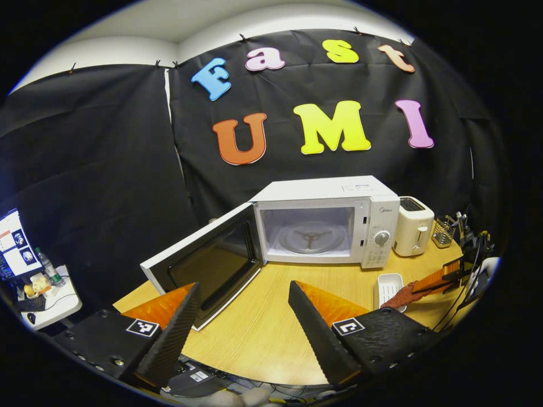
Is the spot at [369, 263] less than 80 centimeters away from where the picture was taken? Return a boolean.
true
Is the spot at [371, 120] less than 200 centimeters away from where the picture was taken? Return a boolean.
true
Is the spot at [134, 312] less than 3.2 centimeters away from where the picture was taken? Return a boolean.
false
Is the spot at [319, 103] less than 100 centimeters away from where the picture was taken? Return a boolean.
true
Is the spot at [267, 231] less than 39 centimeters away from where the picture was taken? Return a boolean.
false
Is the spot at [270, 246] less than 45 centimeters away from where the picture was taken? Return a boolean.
false
